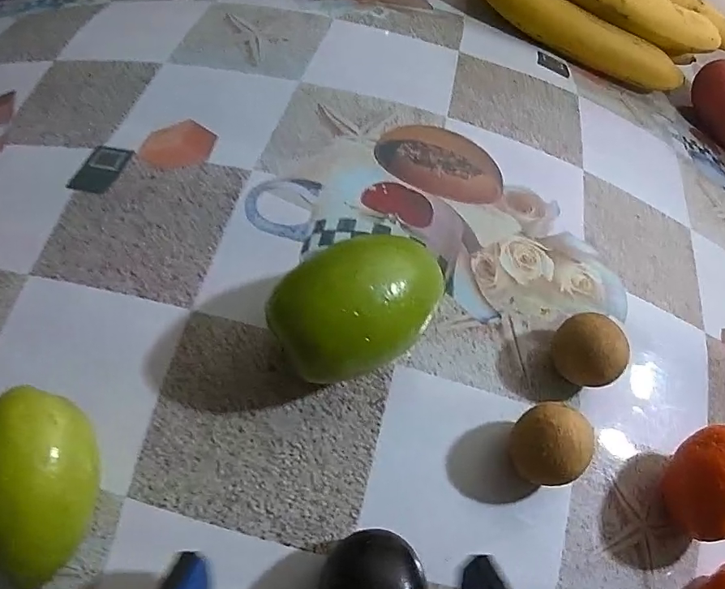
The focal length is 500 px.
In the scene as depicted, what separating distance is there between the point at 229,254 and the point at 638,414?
156 mm

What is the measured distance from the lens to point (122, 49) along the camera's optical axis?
0.711 ft

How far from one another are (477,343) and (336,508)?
0.234ft

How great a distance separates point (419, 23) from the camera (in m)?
0.257

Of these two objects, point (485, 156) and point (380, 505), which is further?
point (485, 156)

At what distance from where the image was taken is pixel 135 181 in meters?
0.176

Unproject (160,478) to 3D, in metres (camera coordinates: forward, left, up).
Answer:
(0.126, 0.057, -0.050)

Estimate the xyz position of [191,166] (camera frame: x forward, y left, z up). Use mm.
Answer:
(182, 64, 52)

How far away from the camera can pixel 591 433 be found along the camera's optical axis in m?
0.132

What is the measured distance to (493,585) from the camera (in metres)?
0.086

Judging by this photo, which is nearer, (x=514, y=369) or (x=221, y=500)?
(x=221, y=500)

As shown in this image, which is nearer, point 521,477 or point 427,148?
point 521,477

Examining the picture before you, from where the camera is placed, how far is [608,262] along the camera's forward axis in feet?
0.628

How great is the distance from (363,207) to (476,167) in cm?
5.6

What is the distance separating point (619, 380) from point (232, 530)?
143 millimetres

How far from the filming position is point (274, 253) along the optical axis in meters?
0.167

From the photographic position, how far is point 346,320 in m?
0.123

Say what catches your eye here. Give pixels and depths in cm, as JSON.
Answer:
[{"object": "dark glossy cherry", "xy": [374, 582], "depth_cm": 10.1}]
